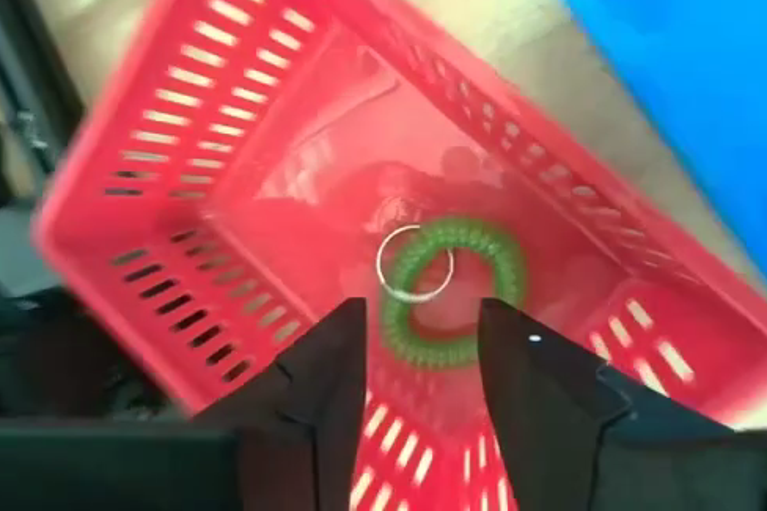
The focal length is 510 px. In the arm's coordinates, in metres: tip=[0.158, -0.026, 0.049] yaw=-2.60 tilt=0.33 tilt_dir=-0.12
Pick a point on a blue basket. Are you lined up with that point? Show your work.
Blue basket: at (726, 24)
Where the gripper would land: (453, 266)
Gap right in the image ~ 0.070 m
Gap up in the image ~ 0.069 m
Image right, in the arm's axes = (cos(yaw), sin(yaw)) = (cos(-2.60), sin(-2.60)) = (-0.857, -0.516)
Image up, in the arm's axes = (-sin(yaw), cos(yaw)) = (0.516, -0.857)
Move = gap right * image right + gap up * image up = 0.070 * (-0.857, -0.516) + 0.069 * (0.516, -0.857) = (-0.024, -0.095) m
New position = tip + move = (0.158, -0.026) + (-0.024, -0.095) = (0.134, -0.121) m
Length of the move = sqrt((-0.024)**2 + (-0.095)**2) = 0.098 m
Lined up (within 0.02 m)? 0.098 >= 0.02, so no
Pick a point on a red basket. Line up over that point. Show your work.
Red basket: at (300, 126)
Where the gripper would land: (453, 266)
Gap right in the image ~ -0.052 m
Gap up in the image ~ 0.045 m
Image right, in the arm's axes = (cos(yaw), sin(yaw)) = (cos(-2.60), sin(-2.60)) = (-0.857, -0.516)
Image up, in the arm's axes = (-sin(yaw), cos(yaw)) = (0.516, -0.857)
Move = gap right * image right + gap up * image up = -0.052 * (-0.857, -0.516) + 0.045 * (0.516, -0.857) = (0.068, -0.012) m
New position = tip + move = (0.158, -0.026) + (0.068, -0.012) = (0.226, -0.038) m
Length of the move = sqrt(0.068**2 + (-0.012)**2) = 0.069 m
Lined up already (within 0.02 m)? 0.069 >= 0.02, so no
